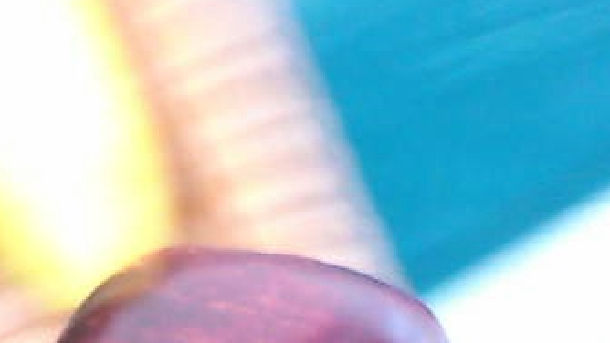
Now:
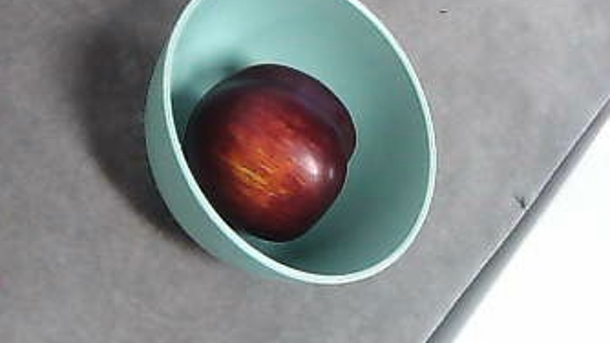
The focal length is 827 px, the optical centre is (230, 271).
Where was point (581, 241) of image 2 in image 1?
out of view
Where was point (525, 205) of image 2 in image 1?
out of view
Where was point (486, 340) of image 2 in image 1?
out of view
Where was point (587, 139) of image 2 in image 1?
out of view
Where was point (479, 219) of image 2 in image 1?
out of view
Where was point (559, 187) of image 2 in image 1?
out of view
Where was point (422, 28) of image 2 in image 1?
out of view
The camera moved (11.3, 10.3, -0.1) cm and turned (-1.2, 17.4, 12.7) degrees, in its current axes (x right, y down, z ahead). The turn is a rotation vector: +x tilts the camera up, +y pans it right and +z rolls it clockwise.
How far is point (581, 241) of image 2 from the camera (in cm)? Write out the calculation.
In image 1: out of view, so can't triangulate
Estimated depth ~ 45.1 cm
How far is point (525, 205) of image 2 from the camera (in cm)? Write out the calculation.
In image 1: out of view, so can't triangulate
Estimated depth ~ 43.7 cm
